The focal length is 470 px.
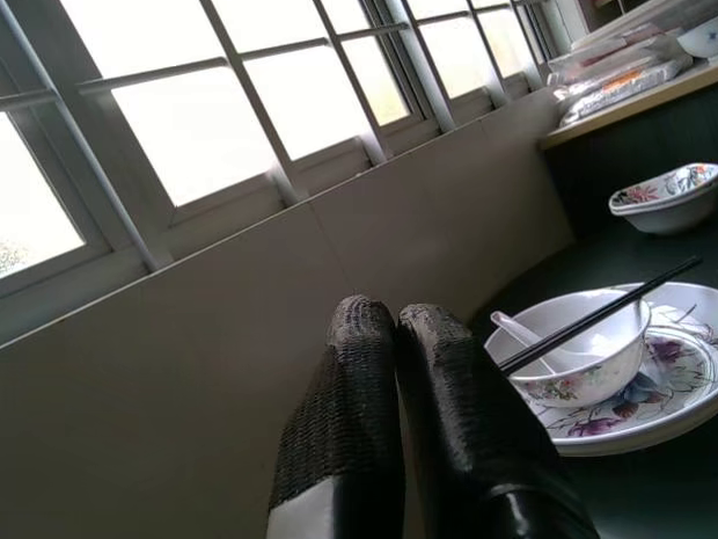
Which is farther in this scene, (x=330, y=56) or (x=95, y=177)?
(x=330, y=56)

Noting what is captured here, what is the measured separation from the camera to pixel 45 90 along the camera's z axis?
439 millimetres

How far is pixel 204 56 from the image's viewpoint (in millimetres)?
560

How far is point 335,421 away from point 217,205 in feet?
1.671

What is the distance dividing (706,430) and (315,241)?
1.219 feet

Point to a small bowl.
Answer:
(569, 362)

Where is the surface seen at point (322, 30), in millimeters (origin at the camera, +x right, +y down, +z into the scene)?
(-53, -341, 665)

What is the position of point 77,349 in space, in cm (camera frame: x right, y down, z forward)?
(-21.5, 6.1, 35.6)

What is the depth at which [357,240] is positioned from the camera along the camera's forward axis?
549 millimetres

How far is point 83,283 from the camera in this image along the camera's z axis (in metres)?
0.444

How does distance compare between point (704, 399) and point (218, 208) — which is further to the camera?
point (218, 208)

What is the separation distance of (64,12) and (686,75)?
0.836 m

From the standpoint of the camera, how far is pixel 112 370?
36.8 cm

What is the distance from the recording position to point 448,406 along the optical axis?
0.066 metres

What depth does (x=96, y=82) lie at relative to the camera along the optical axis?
18.27 inches

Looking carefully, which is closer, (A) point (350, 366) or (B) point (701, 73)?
(A) point (350, 366)

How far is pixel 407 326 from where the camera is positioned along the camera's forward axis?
9.1cm

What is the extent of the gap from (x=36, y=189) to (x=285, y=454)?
1.605ft

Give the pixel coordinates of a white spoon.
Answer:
(517, 334)
